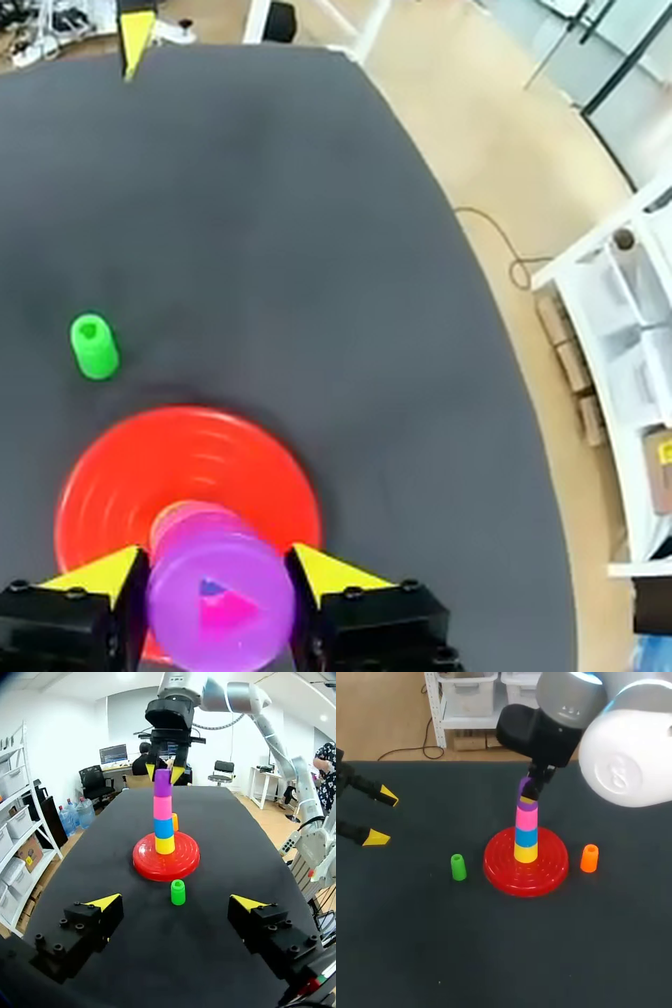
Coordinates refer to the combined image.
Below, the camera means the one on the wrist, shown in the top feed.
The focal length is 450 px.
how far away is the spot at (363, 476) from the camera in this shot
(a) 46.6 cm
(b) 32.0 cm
b
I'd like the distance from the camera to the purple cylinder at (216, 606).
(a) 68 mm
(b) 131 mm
a
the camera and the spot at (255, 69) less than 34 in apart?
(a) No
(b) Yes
b
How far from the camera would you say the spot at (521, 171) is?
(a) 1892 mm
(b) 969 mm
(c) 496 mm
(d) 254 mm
a
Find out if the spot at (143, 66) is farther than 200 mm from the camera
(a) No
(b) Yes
b
